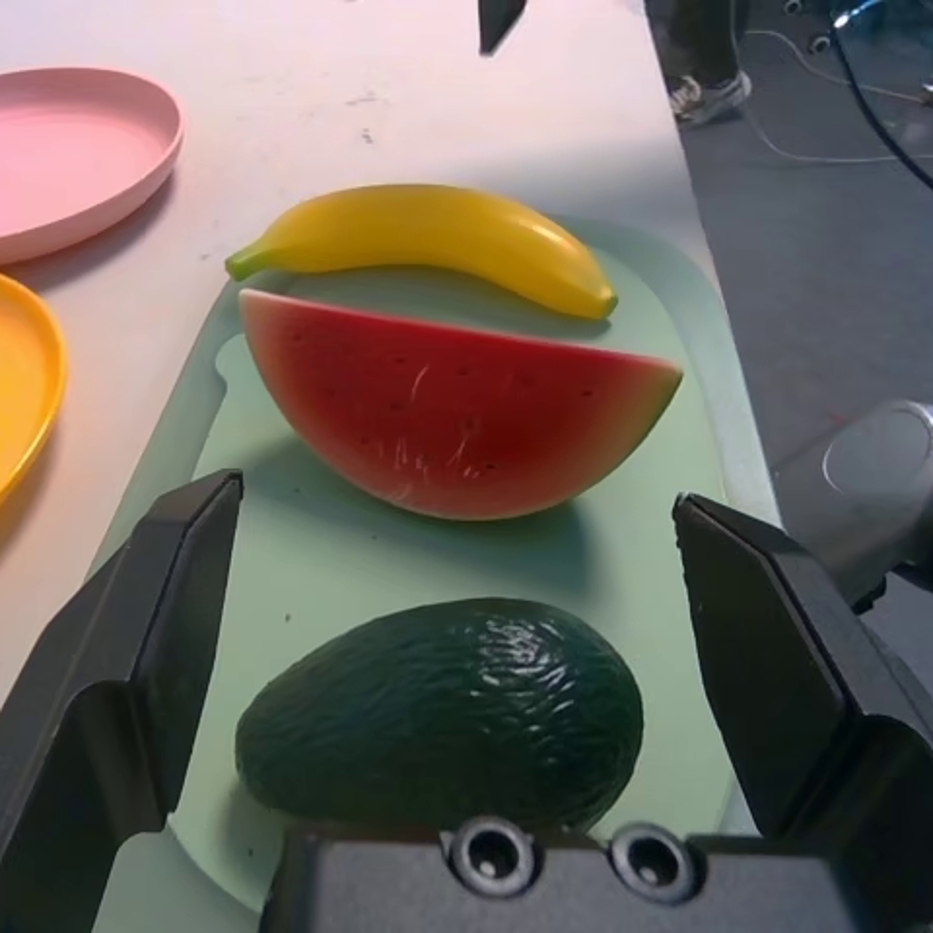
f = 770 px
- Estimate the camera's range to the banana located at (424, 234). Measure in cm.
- Somewhere near 33.8 cm.
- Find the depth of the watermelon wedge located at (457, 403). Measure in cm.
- Maybe 21.9 cm.
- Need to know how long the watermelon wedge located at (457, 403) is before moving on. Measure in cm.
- Roughly 11.3 cm at its longest.
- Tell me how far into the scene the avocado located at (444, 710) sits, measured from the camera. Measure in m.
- Depth: 0.152 m.
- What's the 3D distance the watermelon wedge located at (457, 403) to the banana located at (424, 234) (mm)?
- About 146 mm.
